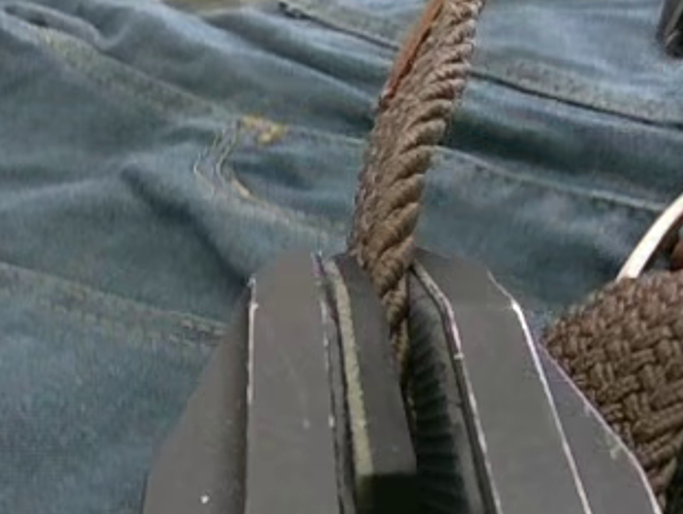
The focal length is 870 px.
[request] Distance of the point at 485,250 from camera < 400 millimeters? Return a boolean.
[reply] True
[request] Report the depth value at the point at 25,201. Give it in mm. Leave out the unit.
[reply] 243
[request] Need the camera-distance difference: the point at 80,14 minus the point at 468,175. Give it in mm. Leave out the unit.
[reply] 121
[request] distance from camera to the point at 404,497? Give it in mm. Leave out the unit.
[reply] 60
[request] Let me know the depth of the point at 439,376. Give it in mm. Leave out the unit.
[reply] 69
